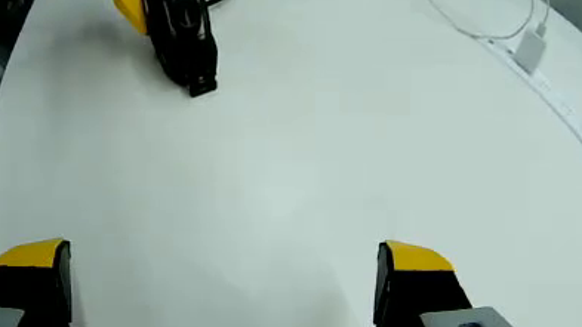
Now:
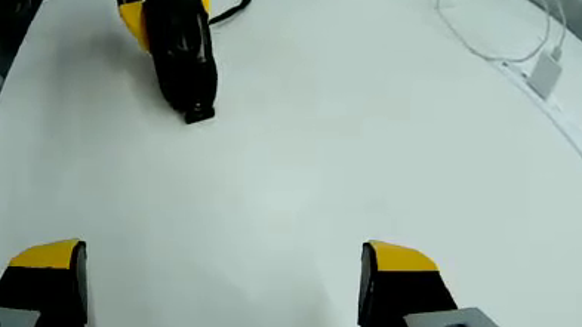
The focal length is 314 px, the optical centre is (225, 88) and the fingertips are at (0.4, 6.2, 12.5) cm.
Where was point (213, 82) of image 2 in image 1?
[214, 57]
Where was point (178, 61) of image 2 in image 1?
[178, 39]
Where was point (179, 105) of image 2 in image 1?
[181, 80]
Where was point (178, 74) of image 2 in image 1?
[178, 51]
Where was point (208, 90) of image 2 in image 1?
[209, 64]
